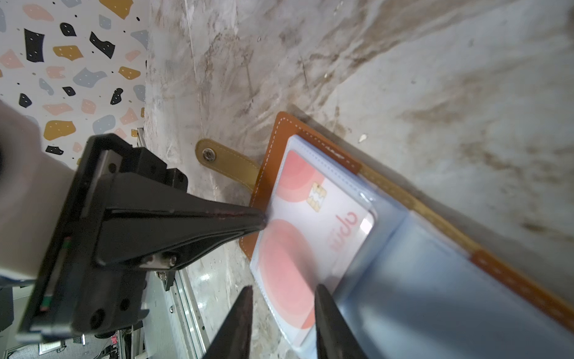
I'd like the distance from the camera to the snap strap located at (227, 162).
14.1 centimetres.
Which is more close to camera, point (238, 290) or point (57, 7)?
Point (238, 290).
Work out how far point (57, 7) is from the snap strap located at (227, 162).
53.2 centimetres.
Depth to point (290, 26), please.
11.9 centimetres.
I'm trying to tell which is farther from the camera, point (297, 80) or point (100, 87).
Point (100, 87).
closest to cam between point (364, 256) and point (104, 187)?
Point (364, 256).
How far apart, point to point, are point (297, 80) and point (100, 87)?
57.5 centimetres.
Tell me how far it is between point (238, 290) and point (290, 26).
18.7 centimetres.
